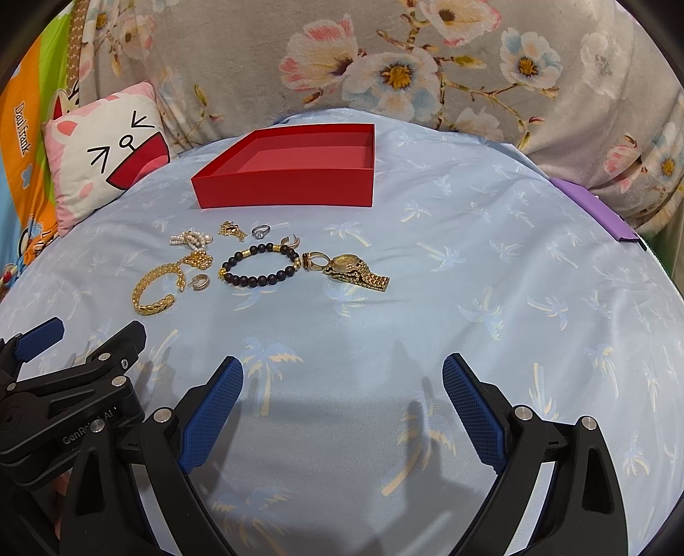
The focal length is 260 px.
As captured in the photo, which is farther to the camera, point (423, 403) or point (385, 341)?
point (385, 341)

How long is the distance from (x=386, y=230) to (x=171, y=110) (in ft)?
2.33

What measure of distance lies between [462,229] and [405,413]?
0.710ft

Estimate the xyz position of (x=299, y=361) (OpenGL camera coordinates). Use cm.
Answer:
(-2.6, -5.1, -15.6)

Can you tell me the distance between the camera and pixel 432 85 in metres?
0.45

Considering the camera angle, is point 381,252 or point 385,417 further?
point 381,252

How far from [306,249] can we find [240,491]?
0.20m

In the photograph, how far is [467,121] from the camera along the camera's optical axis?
49.8 cm

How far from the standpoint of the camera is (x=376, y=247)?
0.25 m

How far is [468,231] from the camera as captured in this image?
268 mm

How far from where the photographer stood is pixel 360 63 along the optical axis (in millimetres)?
432

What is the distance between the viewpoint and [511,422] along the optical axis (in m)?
0.06

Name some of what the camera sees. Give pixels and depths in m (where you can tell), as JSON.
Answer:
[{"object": "pearl strand", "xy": [190, 240]}, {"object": "gold bangle", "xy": [150, 295]}, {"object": "cartoon-face pillow", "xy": [102, 158]}, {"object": "silver ring", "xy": [261, 231]}, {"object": "gold watch", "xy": [357, 272], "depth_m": 0.205}, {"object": "dark bead bracelet", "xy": [259, 280]}]

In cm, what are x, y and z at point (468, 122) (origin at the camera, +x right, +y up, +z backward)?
(29.9, 37.2, -50.0)

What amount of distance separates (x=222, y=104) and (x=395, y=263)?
614 millimetres

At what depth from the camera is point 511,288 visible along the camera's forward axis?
0.655 feet

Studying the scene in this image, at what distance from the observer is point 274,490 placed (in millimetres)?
96

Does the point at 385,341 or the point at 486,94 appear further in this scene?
the point at 486,94
